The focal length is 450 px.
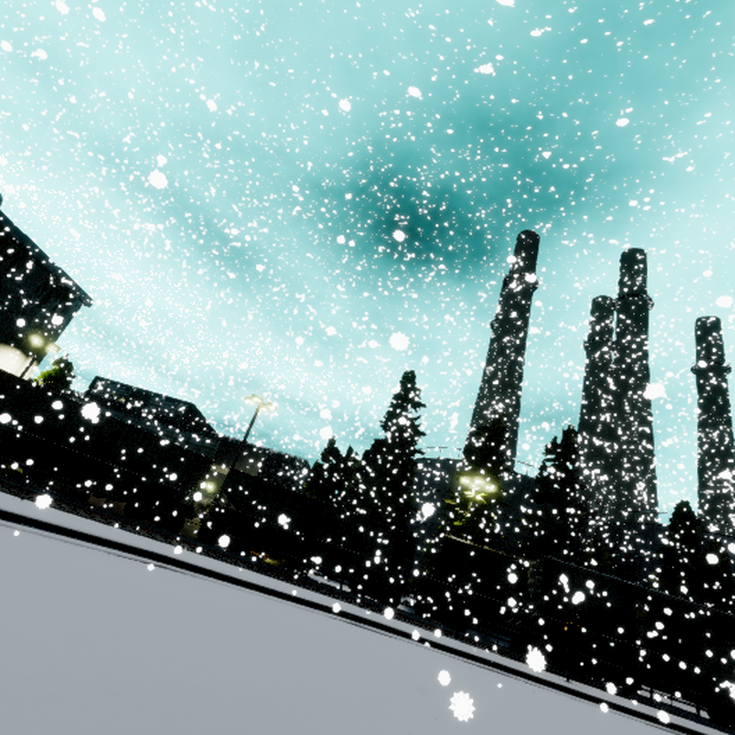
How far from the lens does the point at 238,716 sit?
3.68m

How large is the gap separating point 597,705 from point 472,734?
13.4 metres

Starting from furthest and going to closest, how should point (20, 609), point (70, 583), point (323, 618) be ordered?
1. point (323, 618)
2. point (70, 583)
3. point (20, 609)

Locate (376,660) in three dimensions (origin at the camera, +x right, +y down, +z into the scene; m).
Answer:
(0.18, 5.65, 9.02)

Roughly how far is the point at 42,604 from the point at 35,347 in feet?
135

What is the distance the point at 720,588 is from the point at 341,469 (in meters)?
33.6

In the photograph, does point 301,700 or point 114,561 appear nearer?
point 301,700

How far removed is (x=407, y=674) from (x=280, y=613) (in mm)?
3750

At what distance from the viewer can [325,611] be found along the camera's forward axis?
48.1ft

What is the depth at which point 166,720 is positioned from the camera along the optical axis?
3.13m

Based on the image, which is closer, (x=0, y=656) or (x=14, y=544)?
(x=0, y=656)

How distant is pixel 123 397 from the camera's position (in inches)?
1668

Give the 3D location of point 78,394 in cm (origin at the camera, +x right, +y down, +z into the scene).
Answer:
(-2523, 226, 3908)

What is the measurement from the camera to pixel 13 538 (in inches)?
327

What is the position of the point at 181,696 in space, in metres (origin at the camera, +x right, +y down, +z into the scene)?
(-1.45, 2.56, 3.64)

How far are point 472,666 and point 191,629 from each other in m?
12.2

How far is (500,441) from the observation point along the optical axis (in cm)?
3567

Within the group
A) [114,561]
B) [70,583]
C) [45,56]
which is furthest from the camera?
[114,561]

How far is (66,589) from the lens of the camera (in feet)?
19.1

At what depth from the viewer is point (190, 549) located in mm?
20134

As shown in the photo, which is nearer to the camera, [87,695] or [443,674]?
[87,695]

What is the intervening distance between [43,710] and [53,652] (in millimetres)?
1122

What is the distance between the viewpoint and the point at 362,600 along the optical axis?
22687 mm
